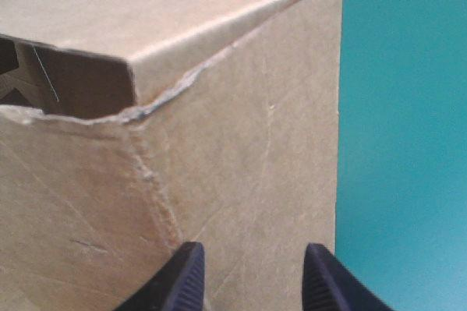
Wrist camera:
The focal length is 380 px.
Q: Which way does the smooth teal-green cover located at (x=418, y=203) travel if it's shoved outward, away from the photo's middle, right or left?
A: Right
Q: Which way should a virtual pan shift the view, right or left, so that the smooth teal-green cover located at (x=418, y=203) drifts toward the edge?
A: Left
